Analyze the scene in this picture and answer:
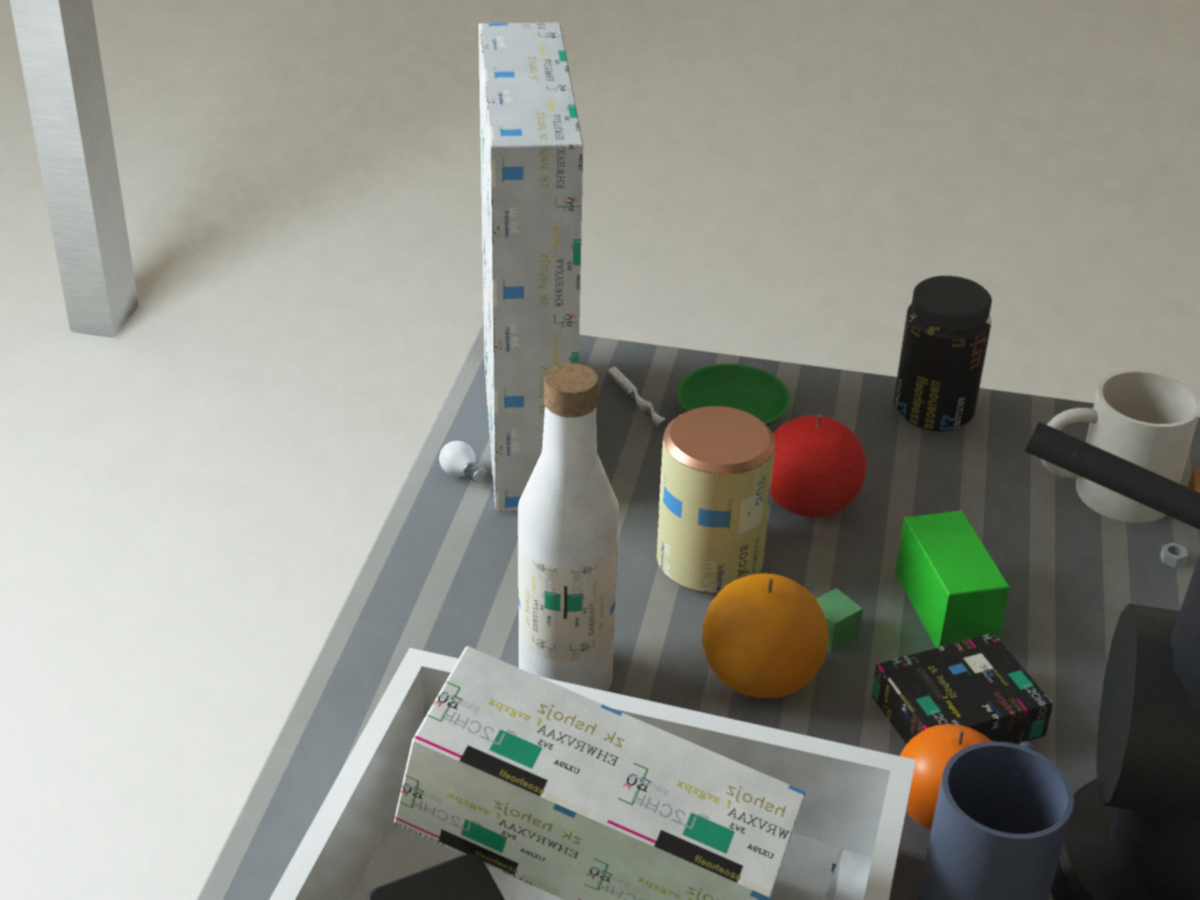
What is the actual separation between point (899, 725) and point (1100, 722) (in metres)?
0.155

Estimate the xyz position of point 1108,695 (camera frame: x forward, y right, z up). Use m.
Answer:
(0.950, 0.276, -0.133)

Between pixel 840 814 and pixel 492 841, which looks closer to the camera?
pixel 492 841

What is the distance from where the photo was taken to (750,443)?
115.2 centimetres

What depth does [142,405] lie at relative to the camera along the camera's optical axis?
2455 mm

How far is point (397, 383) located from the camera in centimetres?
251.5

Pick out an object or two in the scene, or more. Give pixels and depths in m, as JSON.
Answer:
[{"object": "nut", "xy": [1174, 555], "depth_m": 1.229}]

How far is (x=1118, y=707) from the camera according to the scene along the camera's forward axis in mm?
912

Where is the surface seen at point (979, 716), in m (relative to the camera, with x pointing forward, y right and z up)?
(1.066, 0.231, -0.162)

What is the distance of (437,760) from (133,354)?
5.953 ft

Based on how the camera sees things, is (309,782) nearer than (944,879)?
No

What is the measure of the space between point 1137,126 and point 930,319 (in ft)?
7.071

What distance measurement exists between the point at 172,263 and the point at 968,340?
5.776ft

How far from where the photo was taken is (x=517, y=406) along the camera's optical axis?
1.210 metres

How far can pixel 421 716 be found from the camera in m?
1.044

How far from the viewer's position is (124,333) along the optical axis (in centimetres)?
260.3

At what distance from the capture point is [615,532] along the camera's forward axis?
1.046 metres

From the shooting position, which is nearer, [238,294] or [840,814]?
[840,814]
